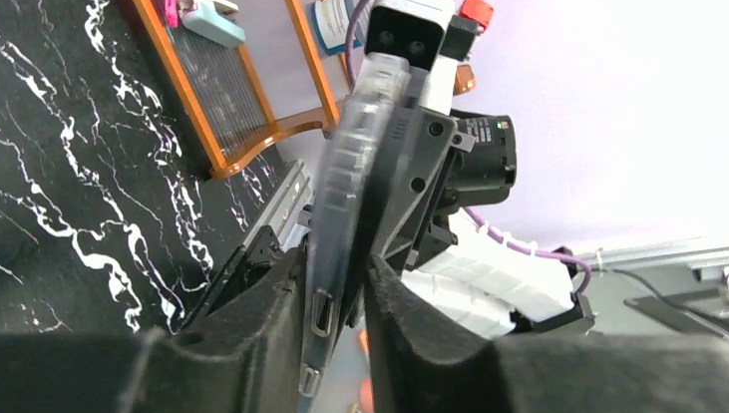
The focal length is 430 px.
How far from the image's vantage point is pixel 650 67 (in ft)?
1.985

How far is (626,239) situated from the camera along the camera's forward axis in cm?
75.0

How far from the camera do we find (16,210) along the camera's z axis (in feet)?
0.909

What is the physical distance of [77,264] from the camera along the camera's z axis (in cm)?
31.2

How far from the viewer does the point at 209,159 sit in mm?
480

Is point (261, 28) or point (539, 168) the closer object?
point (261, 28)

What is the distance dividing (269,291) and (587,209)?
2.428ft

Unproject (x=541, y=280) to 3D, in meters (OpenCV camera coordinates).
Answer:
(0.181, 0.077, 0.454)

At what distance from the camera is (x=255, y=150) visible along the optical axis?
0.530 meters

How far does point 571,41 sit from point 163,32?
0.520m

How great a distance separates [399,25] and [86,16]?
306 millimetres

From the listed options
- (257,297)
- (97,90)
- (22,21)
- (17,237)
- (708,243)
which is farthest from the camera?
(708,243)

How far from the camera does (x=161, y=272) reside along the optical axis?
15.45 inches

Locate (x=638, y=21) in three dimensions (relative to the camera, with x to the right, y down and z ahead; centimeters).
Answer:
(35.9, -24.2, 57.9)

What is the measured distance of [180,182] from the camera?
0.443m

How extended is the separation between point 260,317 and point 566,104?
665mm

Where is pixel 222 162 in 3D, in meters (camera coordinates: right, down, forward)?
(-0.163, -0.051, 0.488)

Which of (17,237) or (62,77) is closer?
(17,237)

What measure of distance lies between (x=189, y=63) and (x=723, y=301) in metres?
0.862

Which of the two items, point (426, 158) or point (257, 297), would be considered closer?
point (257, 297)

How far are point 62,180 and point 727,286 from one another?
901 millimetres

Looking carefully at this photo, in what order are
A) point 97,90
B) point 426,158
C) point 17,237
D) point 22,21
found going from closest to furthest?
1. point 426,158
2. point 17,237
3. point 22,21
4. point 97,90

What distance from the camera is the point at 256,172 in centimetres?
60.5
